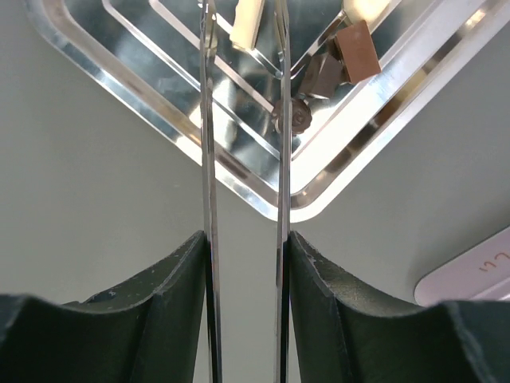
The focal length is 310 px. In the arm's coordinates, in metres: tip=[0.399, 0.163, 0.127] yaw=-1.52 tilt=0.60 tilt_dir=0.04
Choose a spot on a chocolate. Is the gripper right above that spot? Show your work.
Chocolate: pixel (356, 52)
Spot straight below the gripper: (247, 185)
Offset right in the picture: about 0.072 m
Offset up in the picture: about 0.096 m
Picture right, in the arm's axes = (cos(yaw), sin(yaw)) = (cos(-1.52), sin(-1.52)) = (0.051, -0.999)
Picture up, in the arm's axes = (-sin(yaw), cos(yaw)) = (0.999, 0.051)
Move = offset right * picture right + offset up * picture up = 0.072 * (0.051, -0.999) + 0.096 * (0.999, 0.051) = (0.100, -0.067) m
Goal = tip + move = (0.399, 0.163) + (0.100, -0.067) = (0.499, 0.096) m
Distance to move = sqrt(0.100^2 + (-0.067)^2) = 0.120 m
Lined up (within 0.02 m)? 0.120 >= 0.02, so no
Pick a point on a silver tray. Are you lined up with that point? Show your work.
Silver tray: pixel (351, 159)
Spot straight below the gripper: (247, 185)
Offset right in the picture: about 0.081 m
Offset up in the picture: about 0.021 m
Picture right, in the arm's axes = (cos(yaw), sin(yaw)) = (cos(-1.52), sin(-1.52)) = (0.051, -0.999)
Picture up, in the arm's axes = (-sin(yaw), cos(yaw)) = (0.999, 0.051)
Move = offset right * picture right + offset up * picture up = 0.081 * (0.051, -0.999) + 0.021 * (0.999, 0.051) = (0.025, -0.080) m
Goal = tip + move = (0.399, 0.163) + (0.025, -0.080) = (0.424, 0.083) m
Distance to move = sqrt(0.025^2 + (-0.080)^2) = 0.084 m
Lined up (within 0.02 m)? 0.084 >= 0.02, so no
